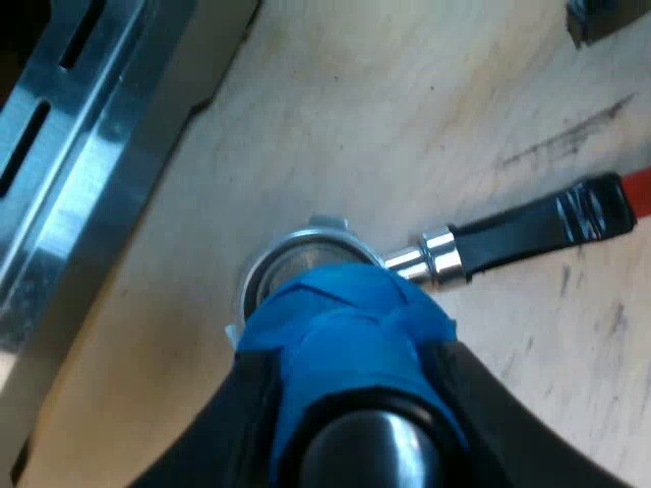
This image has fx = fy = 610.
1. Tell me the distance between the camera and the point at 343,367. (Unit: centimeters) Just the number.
9.1
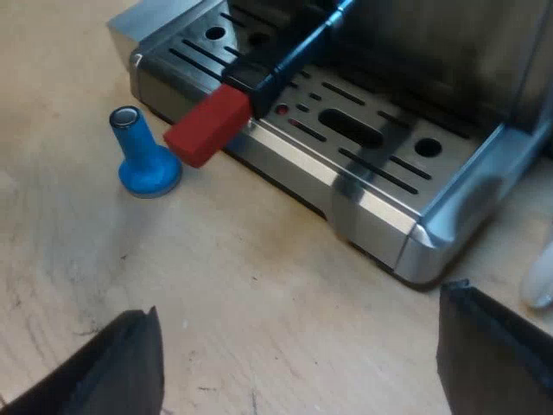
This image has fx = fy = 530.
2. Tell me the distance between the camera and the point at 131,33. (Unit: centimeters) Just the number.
49.2
